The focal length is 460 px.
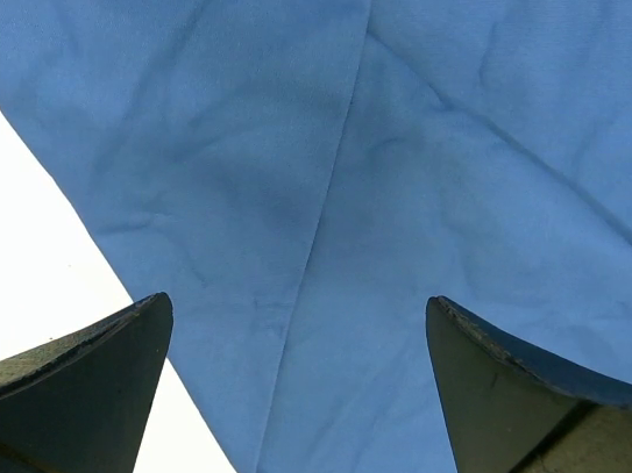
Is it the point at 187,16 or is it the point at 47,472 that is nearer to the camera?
the point at 47,472

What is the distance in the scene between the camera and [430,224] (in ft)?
0.835

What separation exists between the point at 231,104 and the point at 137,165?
0.053m

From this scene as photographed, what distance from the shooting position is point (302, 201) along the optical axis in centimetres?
24.2

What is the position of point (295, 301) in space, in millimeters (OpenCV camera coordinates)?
(-12, 38, 265)

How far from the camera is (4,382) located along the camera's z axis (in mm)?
75

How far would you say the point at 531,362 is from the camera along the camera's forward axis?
0.088 meters

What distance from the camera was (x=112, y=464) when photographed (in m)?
0.105

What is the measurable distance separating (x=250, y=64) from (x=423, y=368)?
0.209 m

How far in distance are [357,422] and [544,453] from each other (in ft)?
0.827

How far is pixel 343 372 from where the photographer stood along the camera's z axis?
289 mm

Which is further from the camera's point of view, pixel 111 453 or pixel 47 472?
pixel 111 453

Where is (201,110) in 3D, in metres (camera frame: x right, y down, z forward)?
(-0.053, -0.059, 0.216)

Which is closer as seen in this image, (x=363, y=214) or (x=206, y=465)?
(x=363, y=214)

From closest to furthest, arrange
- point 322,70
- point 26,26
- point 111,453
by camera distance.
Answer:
point 111,453, point 26,26, point 322,70

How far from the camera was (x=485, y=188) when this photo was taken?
9.81 inches

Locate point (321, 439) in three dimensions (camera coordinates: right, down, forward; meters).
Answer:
(0.004, 0.140, 0.310)

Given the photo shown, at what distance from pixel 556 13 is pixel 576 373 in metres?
0.201

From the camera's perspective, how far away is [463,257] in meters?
0.265

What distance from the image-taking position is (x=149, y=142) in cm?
21.4

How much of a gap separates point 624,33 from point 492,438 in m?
0.225

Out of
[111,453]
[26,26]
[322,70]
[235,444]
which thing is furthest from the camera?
[235,444]

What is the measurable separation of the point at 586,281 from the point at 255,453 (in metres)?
0.244
